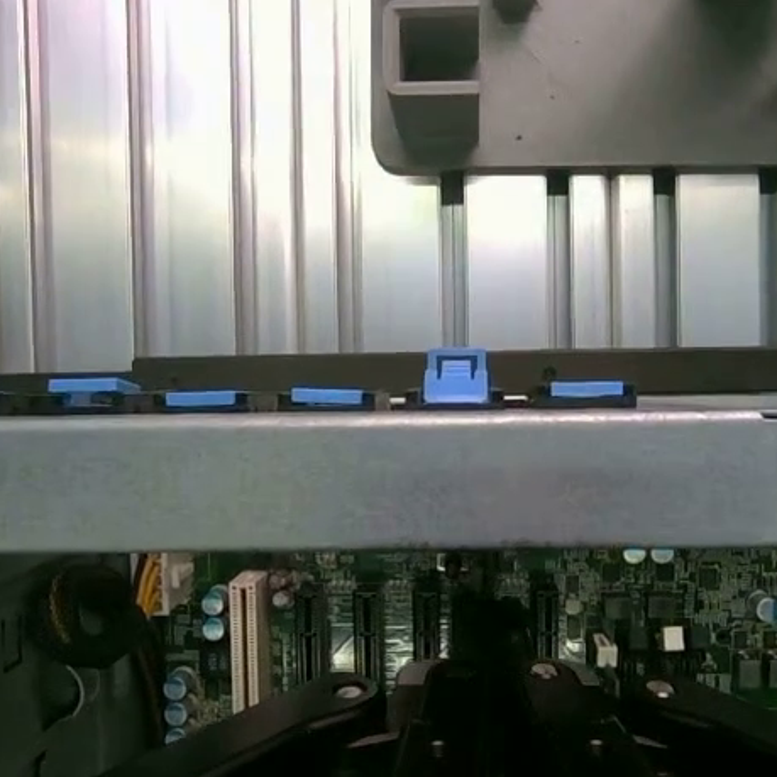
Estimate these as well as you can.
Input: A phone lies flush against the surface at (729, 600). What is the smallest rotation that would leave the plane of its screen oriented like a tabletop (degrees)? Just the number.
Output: 0
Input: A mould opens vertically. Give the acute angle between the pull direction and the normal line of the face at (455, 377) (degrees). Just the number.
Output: 65
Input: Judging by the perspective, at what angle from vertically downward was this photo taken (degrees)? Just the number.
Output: 6
